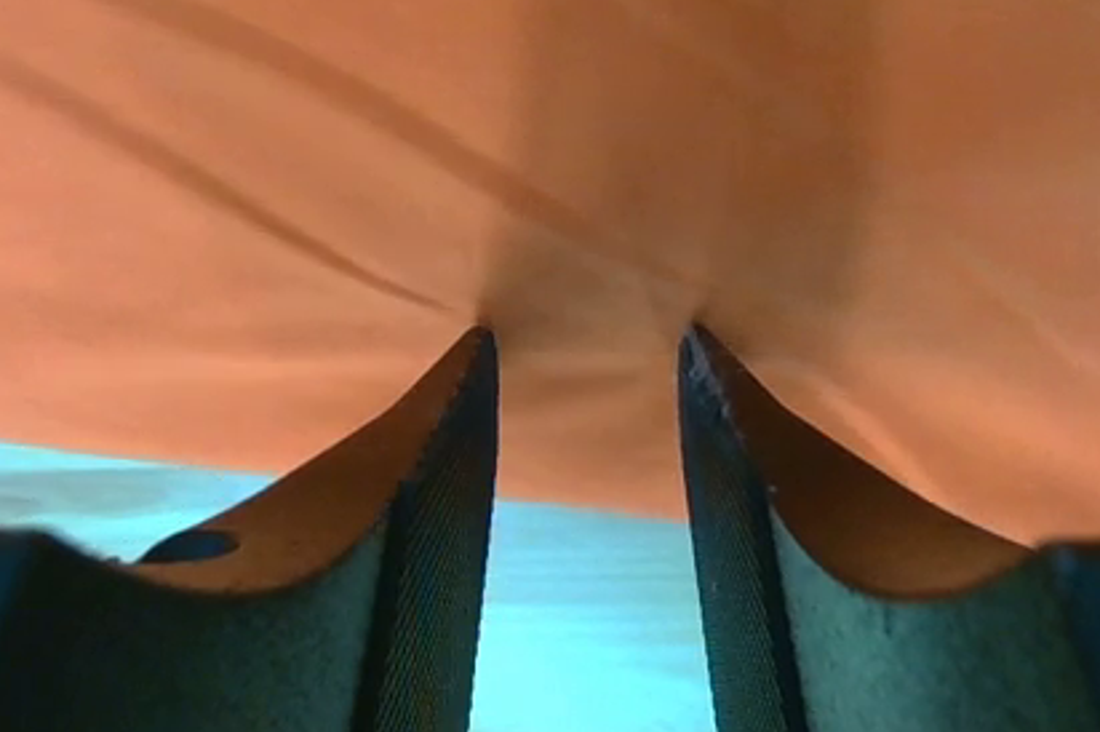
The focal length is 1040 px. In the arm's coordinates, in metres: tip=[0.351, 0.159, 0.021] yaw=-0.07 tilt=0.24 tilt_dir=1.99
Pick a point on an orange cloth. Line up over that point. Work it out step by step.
Orange cloth: pixel (967, 25)
Where the gripper would land: (594, 330)
Error right in the image: about 0.044 m
Error up in the image: about 0.051 m
Image right, in the arm's axes = (cos(yaw), sin(yaw)) = (cos(-0.07), sin(-0.07)) = (0.998, -0.070)
Image up, in the arm's axes = (-sin(yaw), cos(yaw)) = (0.070, 0.998)
Move = error right * image right + error up * image up = 0.044 * (0.998, -0.070) + 0.051 * (0.070, 0.998) = (0.047, 0.048) m
Goal = tip + move = (0.351, 0.159) + (0.047, 0.048) = (0.398, 0.207) m
Length of the move = sqrt(0.047^2 + 0.048^2) = 0.067 m
Lined up before moving (within 0.02 m)? 0.067 >= 0.02, so no
